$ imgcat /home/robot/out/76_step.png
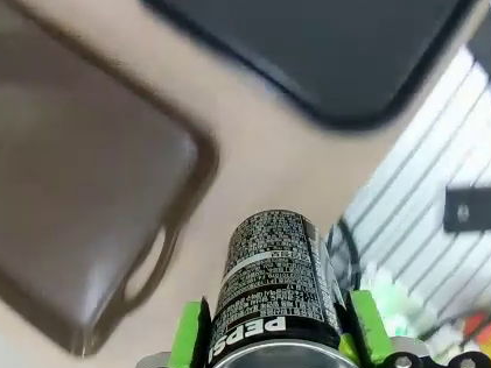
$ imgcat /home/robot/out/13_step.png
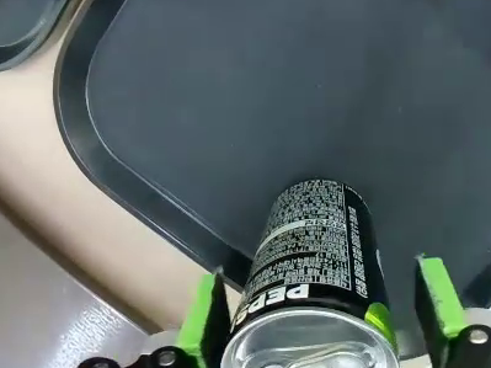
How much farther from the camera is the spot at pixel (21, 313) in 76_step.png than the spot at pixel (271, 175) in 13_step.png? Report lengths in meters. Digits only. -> 0.177
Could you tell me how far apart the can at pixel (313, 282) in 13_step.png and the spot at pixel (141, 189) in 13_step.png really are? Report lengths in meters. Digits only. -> 0.138
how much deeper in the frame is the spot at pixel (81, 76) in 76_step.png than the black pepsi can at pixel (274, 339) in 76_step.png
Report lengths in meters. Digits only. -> 0.252
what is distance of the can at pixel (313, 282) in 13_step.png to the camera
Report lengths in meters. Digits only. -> 0.123
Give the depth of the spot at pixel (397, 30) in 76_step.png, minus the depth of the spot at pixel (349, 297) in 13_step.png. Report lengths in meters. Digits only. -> 0.201
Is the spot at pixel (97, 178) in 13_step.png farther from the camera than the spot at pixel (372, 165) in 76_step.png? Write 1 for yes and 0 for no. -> 0
